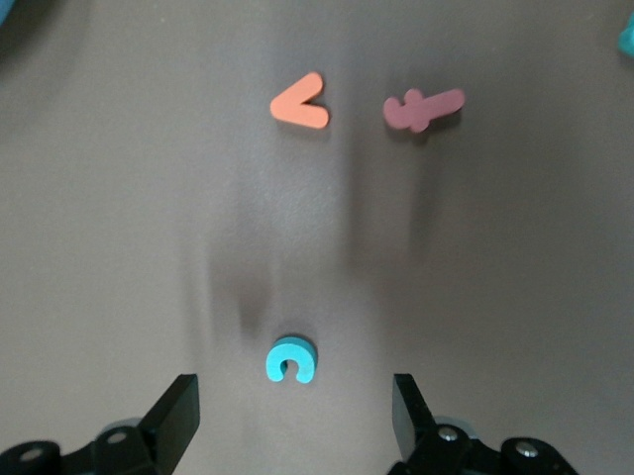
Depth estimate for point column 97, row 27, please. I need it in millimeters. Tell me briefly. 173 millimetres or so.
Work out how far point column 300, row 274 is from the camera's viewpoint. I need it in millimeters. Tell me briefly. 187 millimetres or so.
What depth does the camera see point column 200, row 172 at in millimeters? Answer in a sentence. The camera is 181 millimetres from point column 200, row 172.
